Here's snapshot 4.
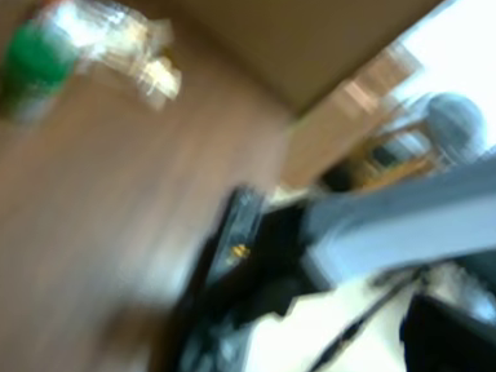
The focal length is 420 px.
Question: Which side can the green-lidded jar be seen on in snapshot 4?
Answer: left

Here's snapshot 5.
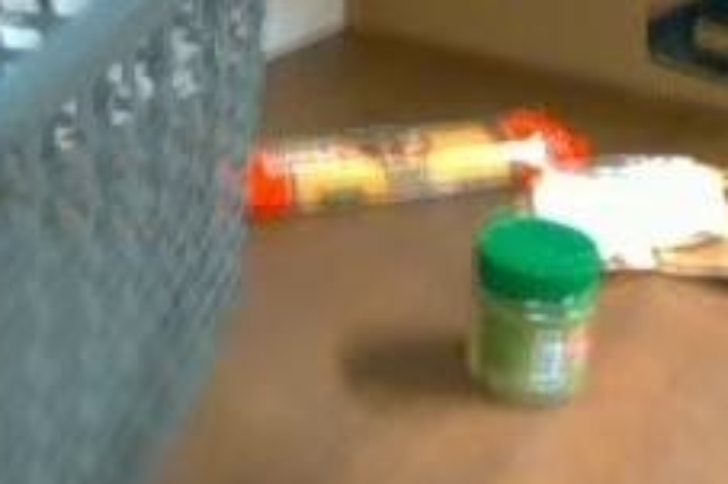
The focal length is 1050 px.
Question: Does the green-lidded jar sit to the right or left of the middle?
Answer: right

